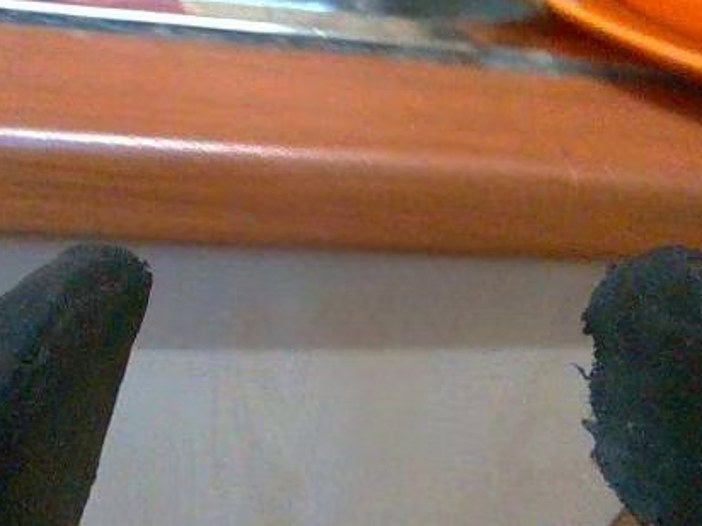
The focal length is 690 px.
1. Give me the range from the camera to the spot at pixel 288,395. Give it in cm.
In this image, the depth of the spot at pixel 288,395 is roughly 27.3 centimetres.
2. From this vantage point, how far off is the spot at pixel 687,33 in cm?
The distance from the camera to the spot at pixel 687,33 comes out to 27.6 centimetres.
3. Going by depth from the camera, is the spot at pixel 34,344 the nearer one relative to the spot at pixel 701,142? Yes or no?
yes
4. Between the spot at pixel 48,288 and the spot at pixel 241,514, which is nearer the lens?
From the camera's viewpoint, the closer of the spot at pixel 241,514 and the spot at pixel 48,288 is the spot at pixel 48,288.
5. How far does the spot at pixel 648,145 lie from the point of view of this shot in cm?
The spot at pixel 648,145 sits 21.3 centimetres from the camera.
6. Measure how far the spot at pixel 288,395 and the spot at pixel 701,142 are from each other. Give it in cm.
A straight line from the spot at pixel 288,395 to the spot at pixel 701,142 would be 17.2 centimetres long.
